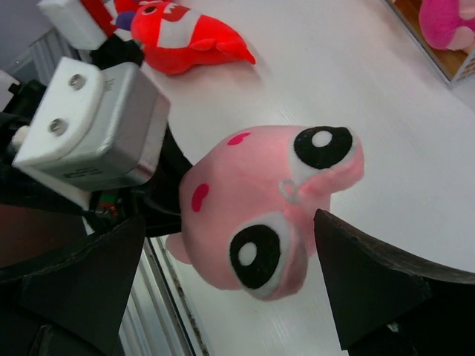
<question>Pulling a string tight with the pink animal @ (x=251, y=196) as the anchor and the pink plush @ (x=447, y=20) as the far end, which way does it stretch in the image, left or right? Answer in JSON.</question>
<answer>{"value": "right"}</answer>
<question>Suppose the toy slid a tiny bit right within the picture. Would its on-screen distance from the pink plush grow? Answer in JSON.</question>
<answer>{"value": "no"}</answer>
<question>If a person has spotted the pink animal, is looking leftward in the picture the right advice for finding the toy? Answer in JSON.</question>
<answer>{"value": "yes"}</answer>
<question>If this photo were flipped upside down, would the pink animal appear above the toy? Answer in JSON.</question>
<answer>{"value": "yes"}</answer>
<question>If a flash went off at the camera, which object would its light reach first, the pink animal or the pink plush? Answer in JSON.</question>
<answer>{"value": "the pink animal"}</answer>
